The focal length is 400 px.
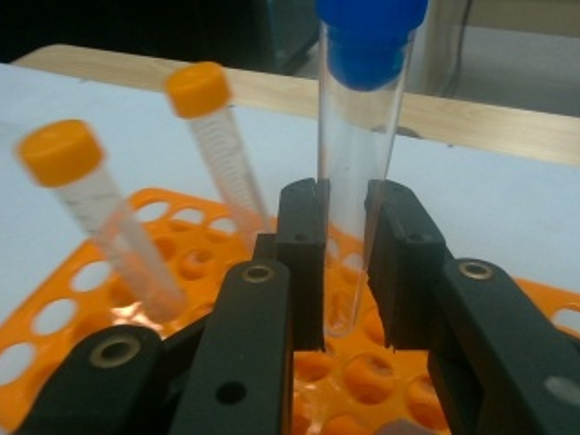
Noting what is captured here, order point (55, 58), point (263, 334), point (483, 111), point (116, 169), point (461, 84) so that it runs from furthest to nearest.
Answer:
point (461, 84) > point (55, 58) > point (483, 111) > point (116, 169) > point (263, 334)

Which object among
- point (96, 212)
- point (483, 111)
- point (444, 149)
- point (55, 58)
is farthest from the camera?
point (55, 58)

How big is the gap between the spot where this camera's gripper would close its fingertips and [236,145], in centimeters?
6.3

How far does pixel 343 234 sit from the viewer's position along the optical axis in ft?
0.250

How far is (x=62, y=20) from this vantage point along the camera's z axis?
0.865 meters

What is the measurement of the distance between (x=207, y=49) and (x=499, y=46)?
1386mm

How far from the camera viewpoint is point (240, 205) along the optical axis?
0.168 m

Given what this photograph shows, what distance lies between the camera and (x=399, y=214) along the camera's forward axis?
0.255ft

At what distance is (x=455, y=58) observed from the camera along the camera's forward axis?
1.397 metres

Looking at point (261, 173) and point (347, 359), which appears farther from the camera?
point (261, 173)

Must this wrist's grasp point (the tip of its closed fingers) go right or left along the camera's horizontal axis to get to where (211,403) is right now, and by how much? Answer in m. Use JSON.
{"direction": "left", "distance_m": 0.025}

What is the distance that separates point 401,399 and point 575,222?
0.179 m

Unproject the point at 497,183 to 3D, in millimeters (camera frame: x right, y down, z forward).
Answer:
(143, -23, 261)

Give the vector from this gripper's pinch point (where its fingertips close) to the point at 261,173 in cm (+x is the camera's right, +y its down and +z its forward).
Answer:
(-3.7, -4.0, 18.9)

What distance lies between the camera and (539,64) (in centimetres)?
167.1

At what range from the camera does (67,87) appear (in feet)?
1.458

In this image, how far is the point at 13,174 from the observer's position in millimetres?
339

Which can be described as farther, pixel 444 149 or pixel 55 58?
pixel 55 58

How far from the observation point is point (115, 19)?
0.991 m

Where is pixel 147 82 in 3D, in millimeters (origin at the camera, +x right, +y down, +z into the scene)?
(-169, -161, 479)

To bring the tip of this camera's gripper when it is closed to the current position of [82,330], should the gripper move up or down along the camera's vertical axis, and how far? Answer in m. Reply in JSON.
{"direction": "down", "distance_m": 0.041}

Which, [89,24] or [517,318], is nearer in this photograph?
[517,318]

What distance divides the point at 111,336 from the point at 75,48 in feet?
2.144

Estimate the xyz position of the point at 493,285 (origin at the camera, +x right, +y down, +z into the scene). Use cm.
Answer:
(3.6, 1.2, 6.8)

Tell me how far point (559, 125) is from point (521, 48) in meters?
1.851

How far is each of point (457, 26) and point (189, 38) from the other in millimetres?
895

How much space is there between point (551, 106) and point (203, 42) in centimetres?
130.6
